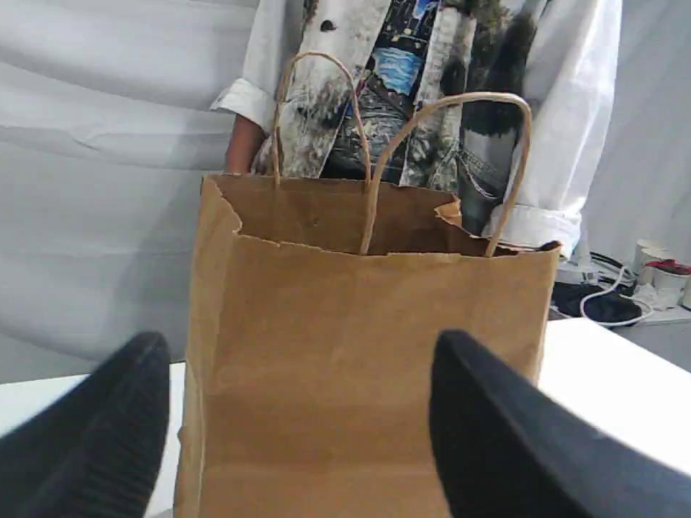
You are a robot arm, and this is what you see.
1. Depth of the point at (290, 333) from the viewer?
34 cm
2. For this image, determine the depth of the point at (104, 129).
100 cm
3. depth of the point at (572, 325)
99 cm
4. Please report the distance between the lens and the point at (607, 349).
93 cm
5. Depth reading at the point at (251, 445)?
36 cm
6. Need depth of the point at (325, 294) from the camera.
34 cm
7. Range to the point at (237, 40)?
108 cm
